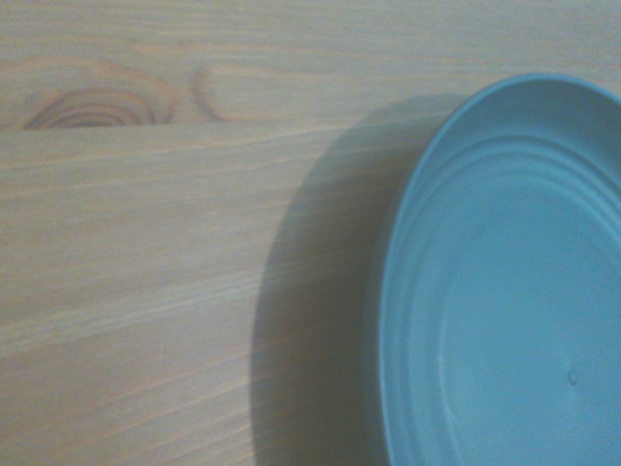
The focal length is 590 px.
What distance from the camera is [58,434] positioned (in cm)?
11.9

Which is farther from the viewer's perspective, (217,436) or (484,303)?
(484,303)

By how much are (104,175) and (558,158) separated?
0.160m

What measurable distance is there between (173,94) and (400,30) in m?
0.094

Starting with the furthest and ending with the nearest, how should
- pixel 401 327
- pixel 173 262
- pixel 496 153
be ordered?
pixel 496 153
pixel 401 327
pixel 173 262

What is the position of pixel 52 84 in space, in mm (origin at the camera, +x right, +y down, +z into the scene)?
(-58, -35, 135)

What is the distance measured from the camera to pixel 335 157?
17.6 centimetres

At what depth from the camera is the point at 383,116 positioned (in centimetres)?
19.2

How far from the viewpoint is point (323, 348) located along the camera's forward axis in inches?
6.21

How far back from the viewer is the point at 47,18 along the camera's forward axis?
138 mm

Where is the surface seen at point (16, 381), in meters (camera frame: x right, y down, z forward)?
(-0.057, 0.028, 0.117)

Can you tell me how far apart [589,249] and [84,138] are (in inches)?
7.07

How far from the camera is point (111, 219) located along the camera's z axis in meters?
0.135

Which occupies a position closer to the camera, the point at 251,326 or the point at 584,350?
the point at 251,326

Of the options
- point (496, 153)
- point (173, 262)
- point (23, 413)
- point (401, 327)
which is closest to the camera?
point (23, 413)

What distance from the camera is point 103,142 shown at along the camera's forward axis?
0.138 meters

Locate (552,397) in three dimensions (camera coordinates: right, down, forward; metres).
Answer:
(0.079, 0.051, 0.191)

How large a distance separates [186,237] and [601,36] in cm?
24.5

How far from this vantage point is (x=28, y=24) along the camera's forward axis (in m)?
0.135

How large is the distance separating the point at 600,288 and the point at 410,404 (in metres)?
0.103

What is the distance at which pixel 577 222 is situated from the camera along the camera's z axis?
0.220 metres

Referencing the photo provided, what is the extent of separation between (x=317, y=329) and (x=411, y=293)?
31 mm

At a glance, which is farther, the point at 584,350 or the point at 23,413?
the point at 584,350
